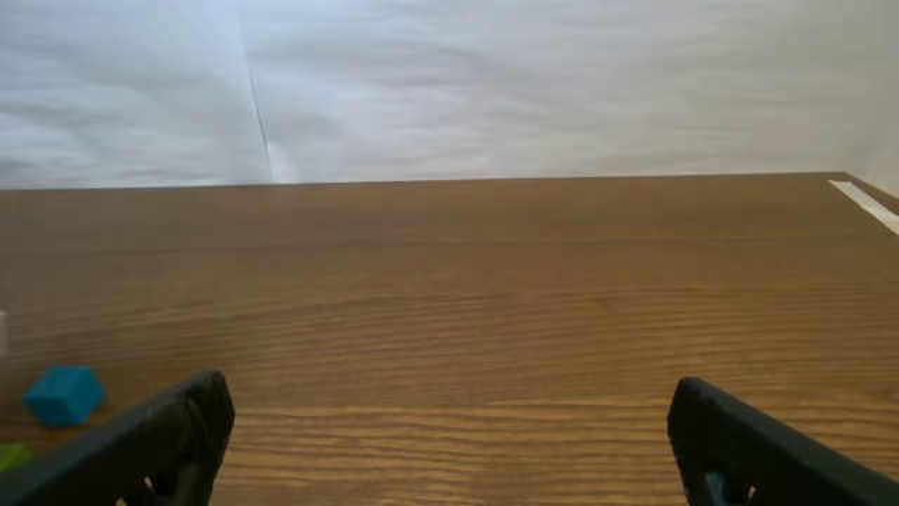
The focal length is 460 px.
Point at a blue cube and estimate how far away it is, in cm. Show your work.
Pixel: (63, 394)
Endpoints: (43, 373), (88, 418)
Size in pixels = sqrt((88 - 43)**2 + (418 - 373)**2) = 64 px
True size ~ 4.1 cm
Depth = focal length * true size / size in pixels = 460 * 4.1 / 64 = 29.5 cm
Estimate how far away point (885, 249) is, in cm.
47.6
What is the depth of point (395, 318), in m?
0.392
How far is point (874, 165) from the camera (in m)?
0.647
